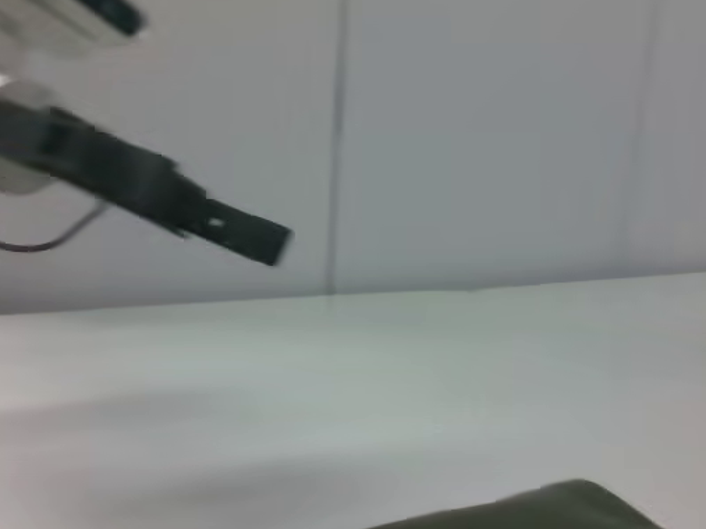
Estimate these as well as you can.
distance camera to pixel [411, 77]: 35.9 inches
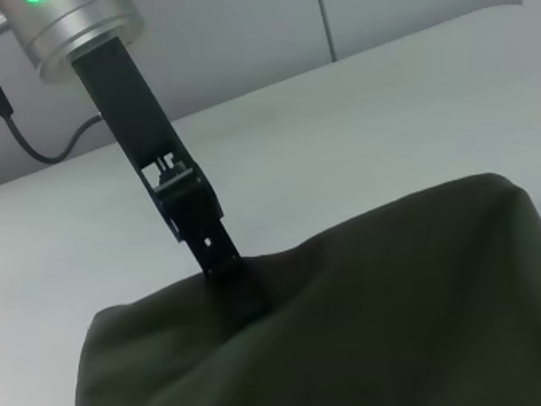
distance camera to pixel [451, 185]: 21.1 inches
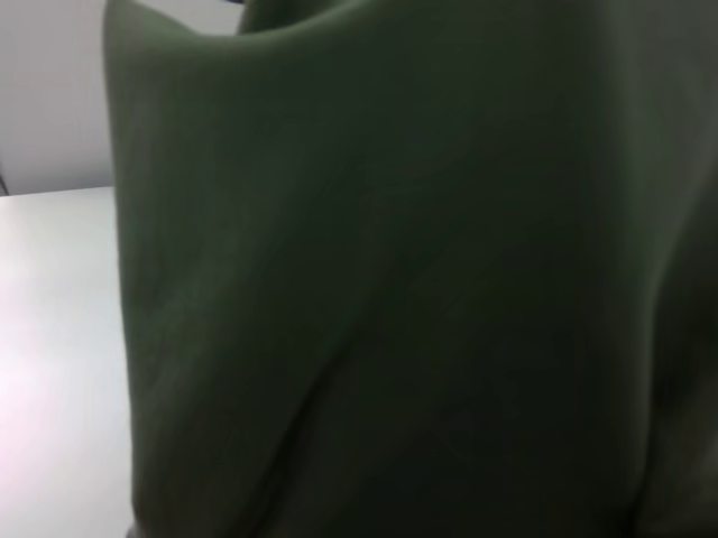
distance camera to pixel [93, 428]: 12.6 inches
